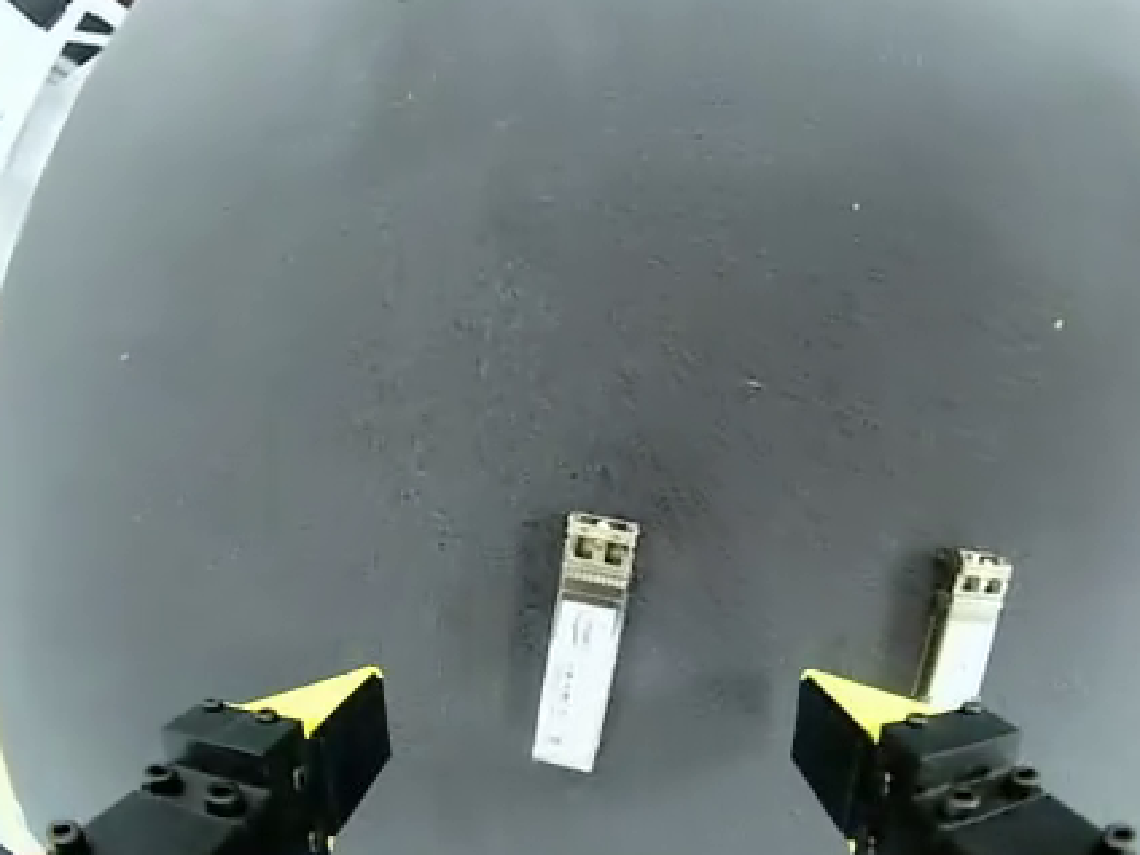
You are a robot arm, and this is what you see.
From where the picture was taken, the counter near [778, 219] is about 12.0 centimetres away.
The physical width of the module near [584, 603] comes out to 1.5 centimetres.
